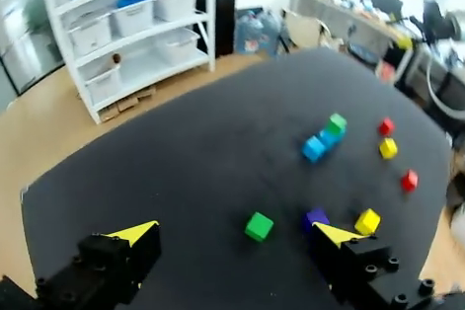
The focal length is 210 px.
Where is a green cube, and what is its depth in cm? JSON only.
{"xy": [259, 226], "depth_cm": 28.4}
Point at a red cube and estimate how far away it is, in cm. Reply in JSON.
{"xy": [386, 127], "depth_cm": 43.2}
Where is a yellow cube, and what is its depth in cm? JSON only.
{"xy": [368, 221], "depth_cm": 28.1}
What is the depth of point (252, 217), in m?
0.293
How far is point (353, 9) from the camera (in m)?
1.526
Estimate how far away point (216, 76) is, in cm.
175.0
